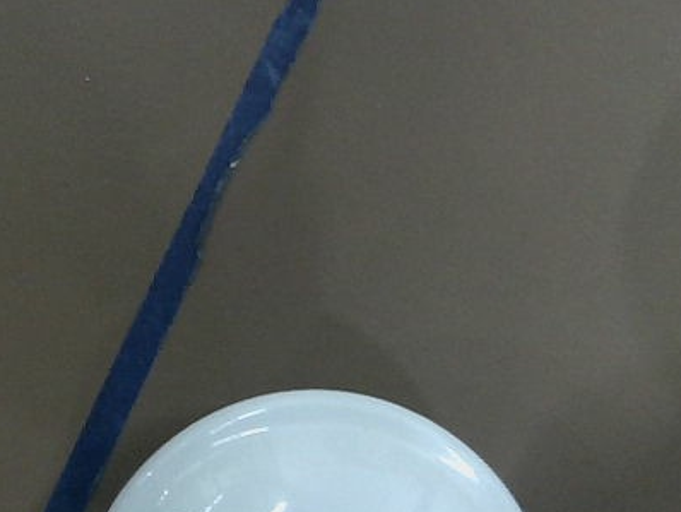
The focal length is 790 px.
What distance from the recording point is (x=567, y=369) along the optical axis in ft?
0.734

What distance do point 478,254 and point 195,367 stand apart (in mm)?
83

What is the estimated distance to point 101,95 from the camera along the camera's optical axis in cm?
21.3

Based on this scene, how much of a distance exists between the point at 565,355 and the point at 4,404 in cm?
15.4

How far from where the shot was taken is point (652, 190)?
228 mm

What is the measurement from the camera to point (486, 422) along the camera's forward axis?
0.221m

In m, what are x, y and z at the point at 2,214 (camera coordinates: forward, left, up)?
(0.209, 0.092, 0.011)

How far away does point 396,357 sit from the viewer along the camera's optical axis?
0.219 m

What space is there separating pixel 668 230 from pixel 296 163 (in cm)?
10.4

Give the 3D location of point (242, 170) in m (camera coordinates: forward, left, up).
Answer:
(0.216, 0.027, 0.023)

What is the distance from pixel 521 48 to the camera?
22.6cm

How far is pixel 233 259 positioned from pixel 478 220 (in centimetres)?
6.8

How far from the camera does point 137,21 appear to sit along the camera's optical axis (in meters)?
0.215

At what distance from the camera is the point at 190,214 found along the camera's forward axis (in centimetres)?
21.4

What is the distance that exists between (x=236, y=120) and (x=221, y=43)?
0.85 inches

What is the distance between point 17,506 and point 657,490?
174 millimetres

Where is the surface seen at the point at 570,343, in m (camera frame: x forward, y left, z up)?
(0.224, -0.063, -0.024)

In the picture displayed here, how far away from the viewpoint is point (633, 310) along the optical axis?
0.743ft
